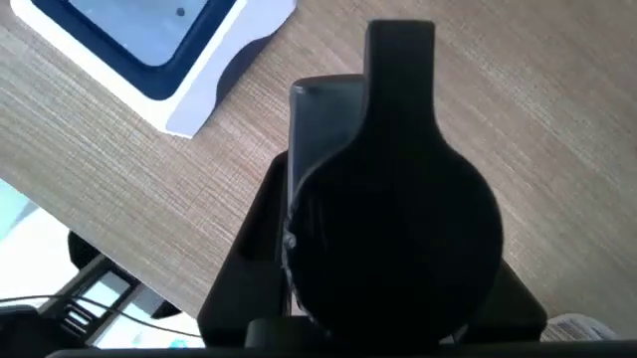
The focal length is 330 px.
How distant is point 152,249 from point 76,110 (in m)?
0.10

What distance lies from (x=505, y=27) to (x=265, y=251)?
0.670ft

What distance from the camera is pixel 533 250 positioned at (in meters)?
0.22

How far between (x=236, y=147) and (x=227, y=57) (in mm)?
59

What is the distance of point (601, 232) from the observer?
0.705ft

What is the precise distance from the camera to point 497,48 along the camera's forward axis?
0.656 feet

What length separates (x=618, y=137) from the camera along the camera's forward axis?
206 mm

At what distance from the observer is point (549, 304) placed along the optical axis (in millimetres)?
222

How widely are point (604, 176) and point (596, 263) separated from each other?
5.9 cm

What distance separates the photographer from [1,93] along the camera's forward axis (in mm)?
201

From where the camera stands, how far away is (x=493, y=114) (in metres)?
0.20

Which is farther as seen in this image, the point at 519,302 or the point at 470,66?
the point at 470,66

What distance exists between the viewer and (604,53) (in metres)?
0.20

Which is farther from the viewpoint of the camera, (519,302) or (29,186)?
(29,186)

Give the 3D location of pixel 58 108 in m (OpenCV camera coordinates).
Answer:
(-0.164, -0.044, 0.202)

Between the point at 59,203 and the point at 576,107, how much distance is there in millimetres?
337

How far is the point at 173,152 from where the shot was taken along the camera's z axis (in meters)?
0.21

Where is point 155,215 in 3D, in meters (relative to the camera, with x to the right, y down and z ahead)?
(-0.106, 0.024, 0.211)

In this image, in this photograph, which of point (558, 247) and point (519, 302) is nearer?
point (519, 302)

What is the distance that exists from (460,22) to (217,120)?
162 millimetres

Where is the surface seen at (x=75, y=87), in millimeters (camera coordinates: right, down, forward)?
(-153, -57, 202)
